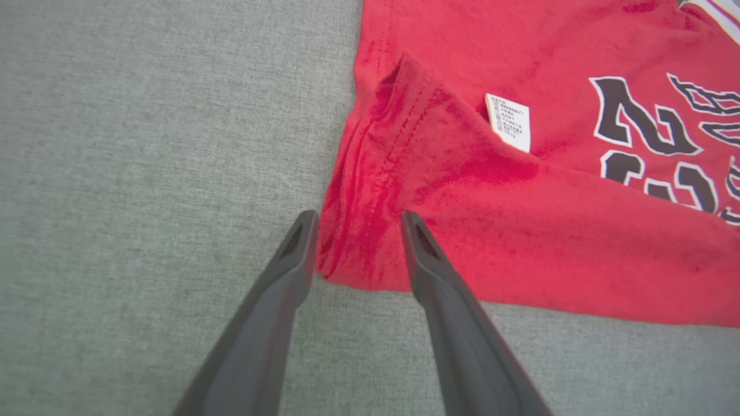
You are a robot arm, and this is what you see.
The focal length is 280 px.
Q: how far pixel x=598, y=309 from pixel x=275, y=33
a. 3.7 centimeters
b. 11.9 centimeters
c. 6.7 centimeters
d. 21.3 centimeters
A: d. 21.3 centimeters
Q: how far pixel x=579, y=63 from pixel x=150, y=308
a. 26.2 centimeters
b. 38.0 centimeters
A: a. 26.2 centimeters
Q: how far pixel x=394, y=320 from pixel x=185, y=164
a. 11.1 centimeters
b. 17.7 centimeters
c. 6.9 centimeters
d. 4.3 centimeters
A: a. 11.1 centimeters
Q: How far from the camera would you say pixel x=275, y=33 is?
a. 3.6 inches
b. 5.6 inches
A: b. 5.6 inches
